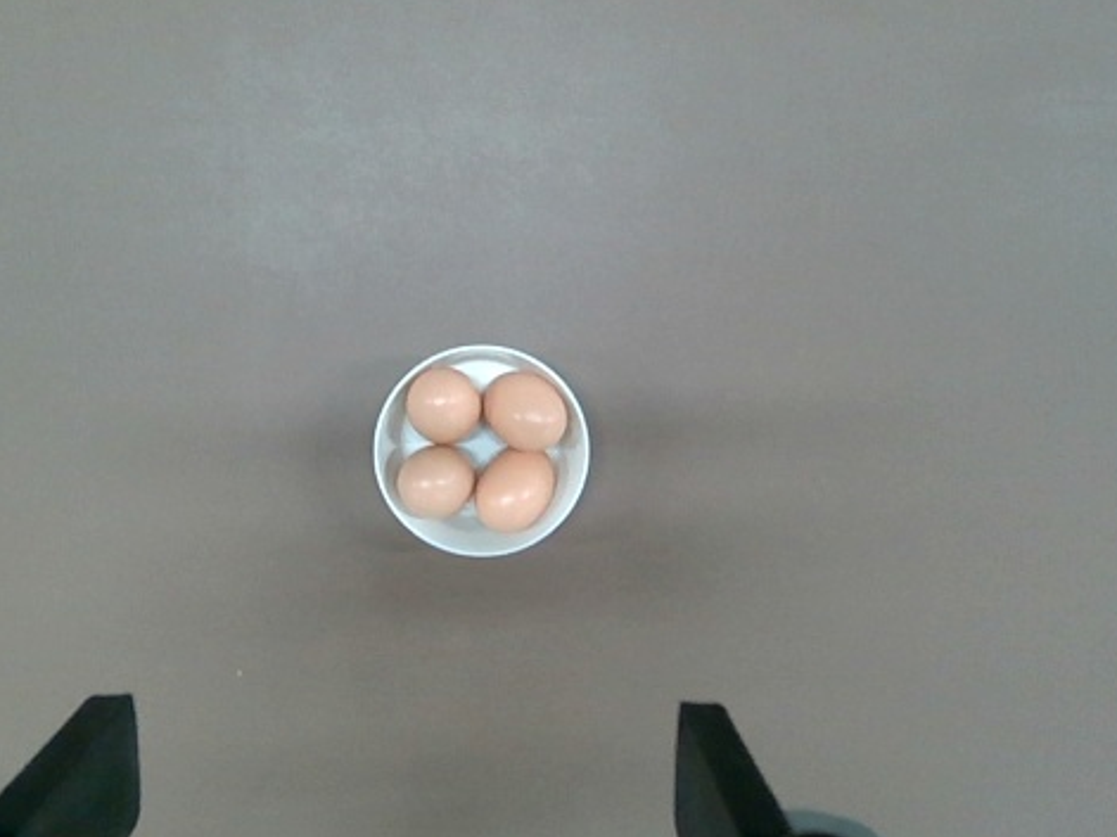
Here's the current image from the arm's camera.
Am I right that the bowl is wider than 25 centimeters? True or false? false
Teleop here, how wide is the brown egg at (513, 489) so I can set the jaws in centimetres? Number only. 4.1
